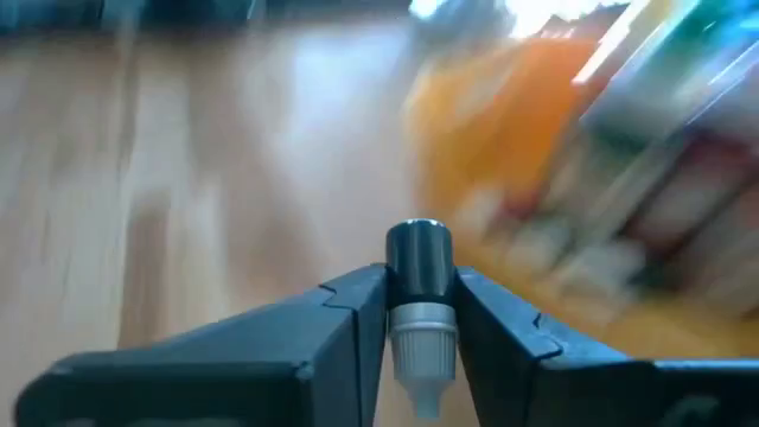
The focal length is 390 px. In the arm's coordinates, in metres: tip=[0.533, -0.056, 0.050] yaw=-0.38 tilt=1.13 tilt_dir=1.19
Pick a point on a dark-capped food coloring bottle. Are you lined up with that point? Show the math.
Dark-capped food coloring bottle: at (420, 311)
Spot straight below the gripper: (423, 280)
Error right in the image ~ -0.003 m
Error up in the image ~ -0.017 m
Image right, in the arm's axes = (cos(yaw), sin(yaw)) = (cos(-0.38), sin(-0.38)) = (0.929, -0.371)
Image up, in the arm's axes = (-sin(yaw), cos(yaw)) = (0.371, 0.929)
Move = error right * image right + error up * image up = -0.003 * (0.929, -0.371) + (-0.017) * (0.371, 0.929) = (-0.009, -0.015) m
Target = tip + move = (0.533, -0.056) + (-0.009, -0.015) = (0.524, -0.071) m
Distance to move = sqrt((-0.009)**2 + (-0.015)**2) = 0.017 m
Lined up (within 0.02 m)? 0.017 < 0.02, so yes
